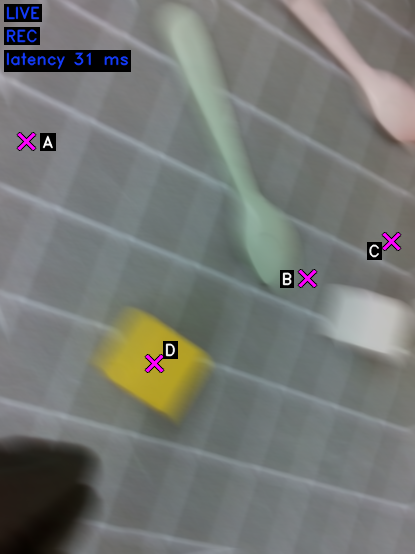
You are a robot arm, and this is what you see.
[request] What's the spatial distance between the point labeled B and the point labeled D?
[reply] About 12.1 cm.
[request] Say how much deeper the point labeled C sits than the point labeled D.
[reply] About 9.7 cm.
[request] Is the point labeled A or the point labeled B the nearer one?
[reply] The point labeled A.
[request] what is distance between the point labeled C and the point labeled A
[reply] About 23.2 cm.
